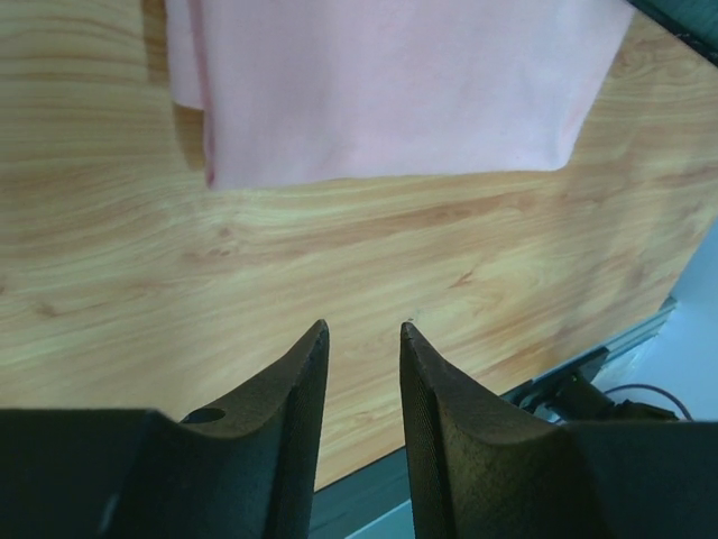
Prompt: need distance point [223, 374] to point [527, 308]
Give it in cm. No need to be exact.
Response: 30 cm

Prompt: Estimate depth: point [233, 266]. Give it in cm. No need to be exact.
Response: 22 cm

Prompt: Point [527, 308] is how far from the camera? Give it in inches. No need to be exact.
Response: 17 in

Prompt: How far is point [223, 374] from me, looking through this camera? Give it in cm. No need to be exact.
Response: 25 cm

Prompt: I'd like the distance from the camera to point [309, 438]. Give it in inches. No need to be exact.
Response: 4 in

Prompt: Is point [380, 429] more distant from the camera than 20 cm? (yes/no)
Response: yes

